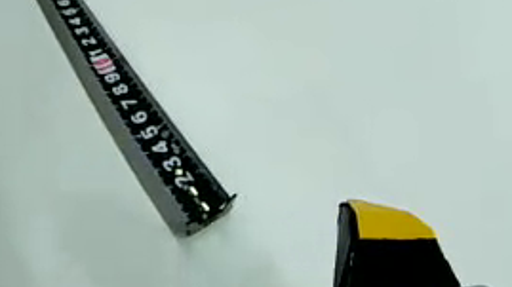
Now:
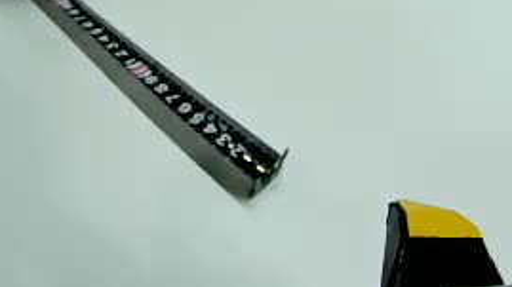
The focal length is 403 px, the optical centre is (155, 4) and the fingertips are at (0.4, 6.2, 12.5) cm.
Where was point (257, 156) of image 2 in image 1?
[205, 191]
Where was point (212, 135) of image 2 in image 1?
[160, 156]
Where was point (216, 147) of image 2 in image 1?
[160, 171]
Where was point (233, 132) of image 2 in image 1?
[184, 156]
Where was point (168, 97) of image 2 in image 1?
[124, 102]
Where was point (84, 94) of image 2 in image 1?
[44, 81]
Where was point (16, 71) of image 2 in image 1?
out of view
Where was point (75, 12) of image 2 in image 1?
out of view
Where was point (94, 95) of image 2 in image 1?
[53, 85]
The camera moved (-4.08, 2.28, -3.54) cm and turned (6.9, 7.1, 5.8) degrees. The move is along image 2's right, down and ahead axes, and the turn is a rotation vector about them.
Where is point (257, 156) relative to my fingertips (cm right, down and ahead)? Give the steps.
Match in image 1: (205, 191)
Lens distortion: large, but it has little effect on this depth
Corrected for the turn = (205, 191) rotated by (-6.9, -7.1, -5.8) degrees = (179, 247)
Parallax in y = 247 - 156 = 91 px
Pixels from centre = 247 - 4 = 243 px
Depth = (focal length * move down - pixels from centre * move ahead) / parallax = (403 * 2.28 - 243 * (-3.54)) / 91 = (918.84 - (-860.22)) / 91 = 1779.06 / 91 = 19.6 cm
Right of the camera ~ 5.4 cm
Down from the camera ~ 8.0 cm
From the fingertips = (right, down, depth) - fingertips = (5.4, 8.0, 19.6) - (0.4, 6.2, 12.5) = (5.0, 1.8, 7.1) cm
If I closed now, would that point be between the fingertips? no
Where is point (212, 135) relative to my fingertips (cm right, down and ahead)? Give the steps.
Match in image 1: (160, 156)
Lens distortion: small
Corrected for the turn = (160, 156) rotated by (-6.9, -7.1, -5.8) degrees = (128, 216)
Parallax in x = 128 - 212 = -84 px
Pixels from centre = 128 - 155 = -27 px
Depth = (focal length * move right - pixels from centre * move ahead) / parallax = (403 * (-4.08) - (-27) * (-3.54)) / (-84) = (-1644.24 - 95.58) / (-84) = -1739.82 / (-84) = 20.7 cm
Right of the camera ~ 3.0 cm
Down from the camera ~ 7.1 cm
From the fingertips = (right, down, depth) - fingertips = (3.0, 7.1, 20.7) - (0.4, 6.2, 12.5) = (2.6, 0.9, 8.2) cm
If I closed now, would that point be between the fingertips? no
